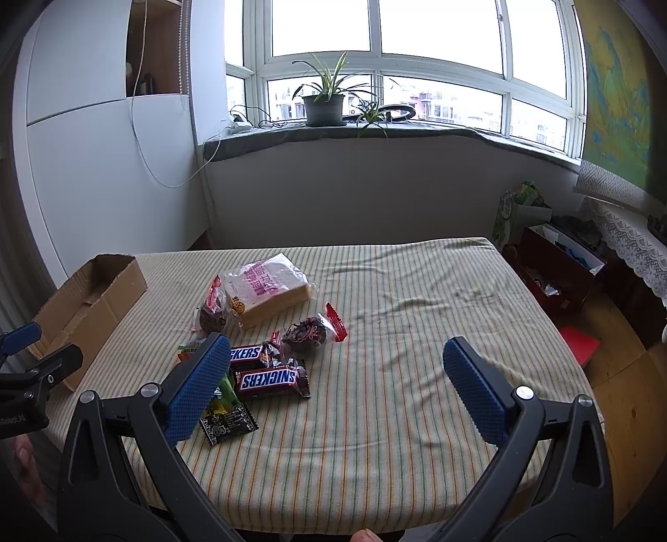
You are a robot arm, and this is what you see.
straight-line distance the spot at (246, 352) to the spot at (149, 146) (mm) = 642
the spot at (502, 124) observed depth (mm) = 1247
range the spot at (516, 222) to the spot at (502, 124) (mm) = 1060
